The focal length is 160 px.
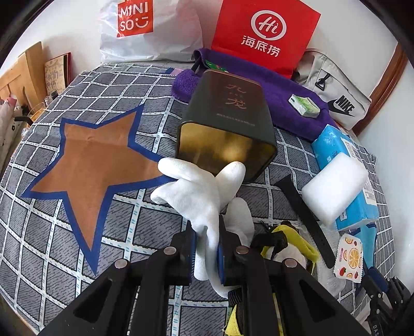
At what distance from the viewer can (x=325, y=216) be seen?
124mm

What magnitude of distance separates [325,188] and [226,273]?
13.7cm

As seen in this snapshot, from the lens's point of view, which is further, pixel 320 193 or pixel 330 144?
pixel 330 144

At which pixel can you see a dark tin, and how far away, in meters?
[228,121], 0.111 meters

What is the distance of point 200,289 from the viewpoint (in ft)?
0.336

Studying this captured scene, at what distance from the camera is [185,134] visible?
0.382ft

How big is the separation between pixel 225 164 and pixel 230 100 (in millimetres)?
59

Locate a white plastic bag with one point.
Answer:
(145, 31)

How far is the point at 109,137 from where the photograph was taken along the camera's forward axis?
153 millimetres

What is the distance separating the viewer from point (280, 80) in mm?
314

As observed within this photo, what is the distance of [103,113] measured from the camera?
6.67 inches

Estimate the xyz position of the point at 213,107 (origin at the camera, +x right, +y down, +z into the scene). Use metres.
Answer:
(0.007, -0.057, 0.117)

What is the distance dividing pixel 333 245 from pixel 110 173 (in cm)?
27.3

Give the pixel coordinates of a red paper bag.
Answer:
[264, 31]

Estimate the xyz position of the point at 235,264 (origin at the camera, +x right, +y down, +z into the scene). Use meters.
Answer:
(0.015, 0.042, 0.071)

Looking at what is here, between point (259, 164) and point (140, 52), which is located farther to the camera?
point (140, 52)

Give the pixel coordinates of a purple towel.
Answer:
(278, 95)

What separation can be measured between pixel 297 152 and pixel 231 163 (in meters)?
0.149

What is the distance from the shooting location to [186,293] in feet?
0.324

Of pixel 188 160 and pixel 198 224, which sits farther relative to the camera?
pixel 188 160

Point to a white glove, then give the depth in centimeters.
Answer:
(202, 197), 10.6 centimeters

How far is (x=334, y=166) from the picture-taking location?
0.132m
